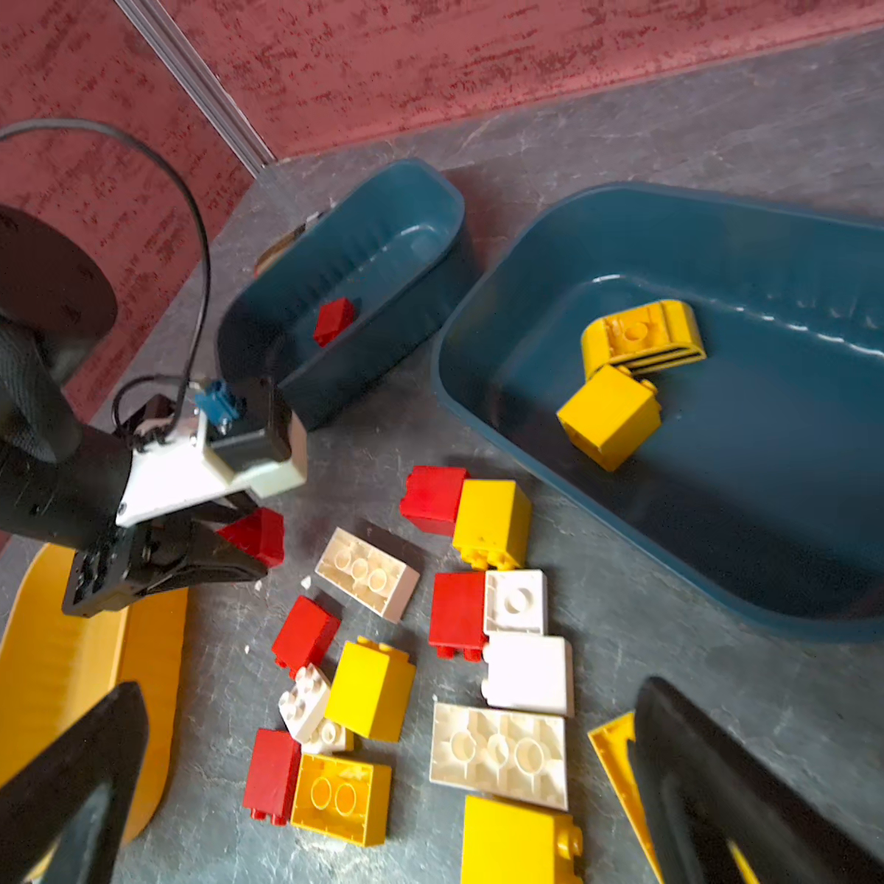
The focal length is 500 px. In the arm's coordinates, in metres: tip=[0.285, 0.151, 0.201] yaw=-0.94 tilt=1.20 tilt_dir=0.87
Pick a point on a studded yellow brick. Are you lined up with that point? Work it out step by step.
Studded yellow brick: pixel (608, 418)
Where the gripper would land if lowered straight down: (591, 783)
Error right in the image ≈ 0.056 m
Error up in the image ≈ 0.146 m
Image right, in the arm's axes = (cos(yaw), sin(yaw)) = (cos(-0.94), sin(-0.94)) = (0.590, -0.808)
Image up, in the arm's axes = (-sin(yaw), cos(yaw)) = (0.808, 0.590)
Move = error right · image right + error up · image up = 0.056 · (0.590, -0.808) + 0.146 · (0.808, 0.590) = (0.151, 0.041) m
Goal = tip + move = (0.285, 0.151) + (0.151, 0.041) = (0.436, 0.192) m
Length of the move = √(0.151² + 0.041²) = 0.156 m
Lined up (within 0.02 m)? 0.156 ≥ 0.02, so no
